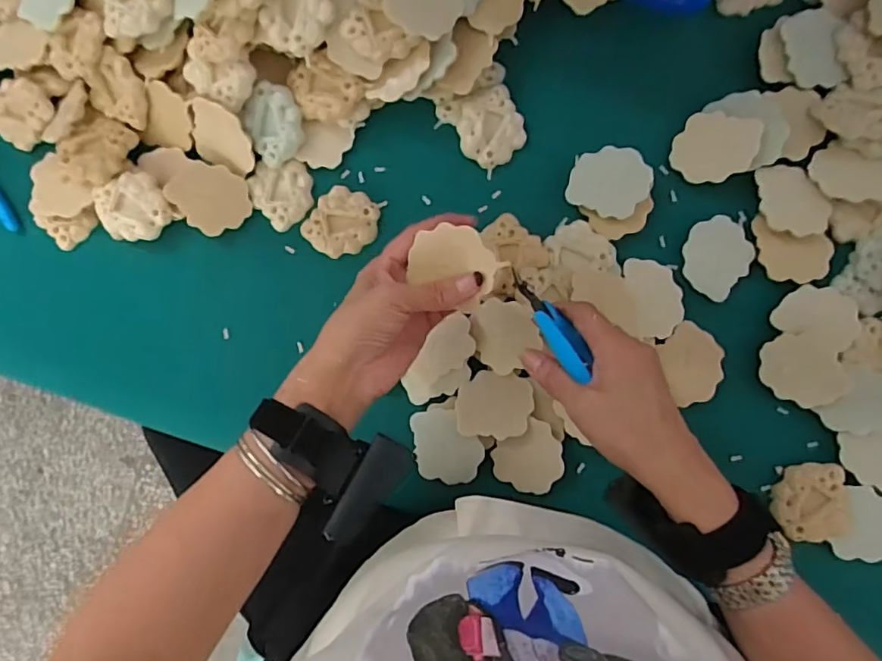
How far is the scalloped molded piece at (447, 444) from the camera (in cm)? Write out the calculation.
Opposite edges: (447, 409), (447, 485)
Real span ~ 6.4 cm
Span in pixels = 485 - 409 = 76 px
Focal length ~ 530 px
Distance from the camera = focal length * real span / span in pixels = 530 * 6.4 / 76 = 44.6 cm
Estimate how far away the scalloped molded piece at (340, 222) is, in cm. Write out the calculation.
Opposite edges: (364, 193), (323, 254)
Real span ~ 6.5 cm
Span in pixels = sqrt((364 - 323)**2 + (254 - 193)**2) = 73 px
Distance from the camera = focal length * real span / span in pixels = 530 * 6.5 / 73 = 47.2 cm
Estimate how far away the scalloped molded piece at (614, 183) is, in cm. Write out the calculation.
Opposite edges: (567, 184), (653, 184)
Real span ~ 7.2 cm
Span in pixels = 653 - 567 = 86 px
Distance from the camera = focal length * real span / span in pixels = 530 * 7.2 / 86 = 44.4 cm
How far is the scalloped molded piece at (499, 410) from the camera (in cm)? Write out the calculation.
Opposite edges: (454, 405), (534, 405)
Real span ~ 6.5 cm
Span in pixels = 534 - 454 = 80 px
Distance from the camera = focal length * real span / span in pixels = 530 * 6.5 / 80 = 43.1 cm
